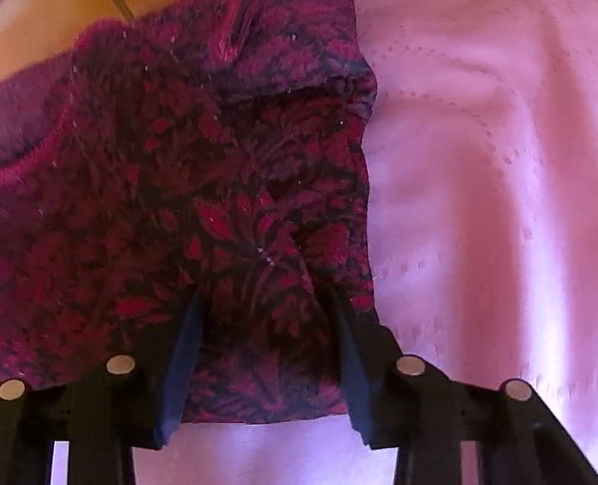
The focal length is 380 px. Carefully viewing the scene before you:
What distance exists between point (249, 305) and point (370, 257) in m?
0.05

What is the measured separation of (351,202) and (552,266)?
83 mm

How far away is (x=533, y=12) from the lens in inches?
7.29

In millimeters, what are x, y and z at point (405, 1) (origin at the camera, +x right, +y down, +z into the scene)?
(87, -180, 235)

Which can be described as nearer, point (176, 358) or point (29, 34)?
point (176, 358)

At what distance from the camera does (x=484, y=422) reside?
71 mm

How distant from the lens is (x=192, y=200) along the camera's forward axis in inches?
4.61

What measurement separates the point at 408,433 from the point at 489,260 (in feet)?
0.27

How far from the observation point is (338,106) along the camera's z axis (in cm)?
16.2

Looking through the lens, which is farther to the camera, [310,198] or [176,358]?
[310,198]

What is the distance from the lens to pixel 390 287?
133mm

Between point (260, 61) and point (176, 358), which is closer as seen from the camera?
point (176, 358)

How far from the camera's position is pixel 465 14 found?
20.3 cm

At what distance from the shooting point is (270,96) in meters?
0.17

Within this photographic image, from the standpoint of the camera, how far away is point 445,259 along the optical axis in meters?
0.13

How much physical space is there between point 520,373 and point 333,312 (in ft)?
0.23

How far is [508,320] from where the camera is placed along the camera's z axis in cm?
11.5

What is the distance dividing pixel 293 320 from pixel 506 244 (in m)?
0.09

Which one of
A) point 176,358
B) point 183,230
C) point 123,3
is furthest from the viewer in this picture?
point 123,3

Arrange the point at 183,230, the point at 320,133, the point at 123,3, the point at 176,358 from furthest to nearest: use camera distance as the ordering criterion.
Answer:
the point at 123,3 > the point at 320,133 > the point at 183,230 > the point at 176,358

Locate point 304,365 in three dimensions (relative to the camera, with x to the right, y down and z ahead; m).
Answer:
(0.002, 0.036, 0.105)

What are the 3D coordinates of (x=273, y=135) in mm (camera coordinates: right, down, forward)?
(-11, -47, 159)

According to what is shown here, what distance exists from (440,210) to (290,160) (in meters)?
0.06
